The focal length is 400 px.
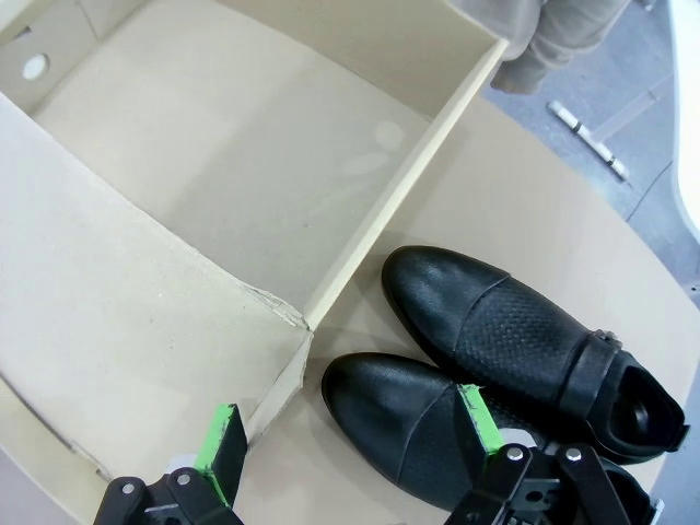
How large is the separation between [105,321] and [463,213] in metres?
0.264

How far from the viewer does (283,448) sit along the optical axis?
25.8 cm

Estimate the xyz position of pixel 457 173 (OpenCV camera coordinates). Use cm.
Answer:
(9.0, -8.2, 31.6)

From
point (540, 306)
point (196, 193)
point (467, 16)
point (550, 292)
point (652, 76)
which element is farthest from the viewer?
point (652, 76)

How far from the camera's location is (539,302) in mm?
257

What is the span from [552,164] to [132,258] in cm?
35.4

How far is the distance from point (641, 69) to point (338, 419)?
101.57 inches

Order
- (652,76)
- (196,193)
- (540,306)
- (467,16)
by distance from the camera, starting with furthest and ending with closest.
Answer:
(652,76) > (196,193) > (540,306) > (467,16)

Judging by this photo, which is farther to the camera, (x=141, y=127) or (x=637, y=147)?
(x=637, y=147)

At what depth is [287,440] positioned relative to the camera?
259mm

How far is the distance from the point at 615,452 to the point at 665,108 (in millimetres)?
2426

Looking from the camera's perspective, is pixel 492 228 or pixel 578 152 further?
pixel 578 152

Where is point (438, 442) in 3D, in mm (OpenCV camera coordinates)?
(54, 104, 225)

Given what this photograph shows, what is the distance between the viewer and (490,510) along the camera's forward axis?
76mm

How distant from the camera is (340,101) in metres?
0.311

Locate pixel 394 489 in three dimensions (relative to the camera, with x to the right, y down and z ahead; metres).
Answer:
(0.033, 0.161, 0.264)

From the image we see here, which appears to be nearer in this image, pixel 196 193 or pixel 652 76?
pixel 196 193

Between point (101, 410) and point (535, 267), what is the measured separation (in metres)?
0.339

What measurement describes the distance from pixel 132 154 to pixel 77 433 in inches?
8.52

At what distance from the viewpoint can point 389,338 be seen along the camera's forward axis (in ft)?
0.928

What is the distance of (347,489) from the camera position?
0.259m

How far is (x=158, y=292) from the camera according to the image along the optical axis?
0.534 feet

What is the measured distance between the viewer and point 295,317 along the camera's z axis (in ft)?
0.517
